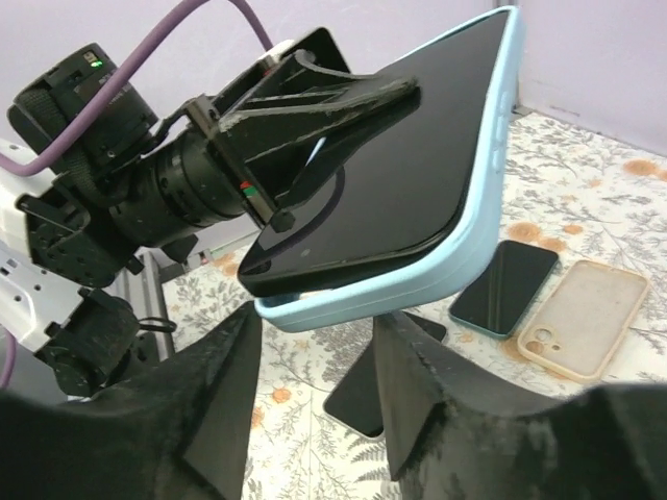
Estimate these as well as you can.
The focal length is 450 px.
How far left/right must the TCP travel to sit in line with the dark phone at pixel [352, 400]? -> 3.4 cm to the right
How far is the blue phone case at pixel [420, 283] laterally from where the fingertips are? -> 2.3 cm to the right
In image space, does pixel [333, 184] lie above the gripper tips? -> yes
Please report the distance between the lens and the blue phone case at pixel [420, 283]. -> 9.9 cm
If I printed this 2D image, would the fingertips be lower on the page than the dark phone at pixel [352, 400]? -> no
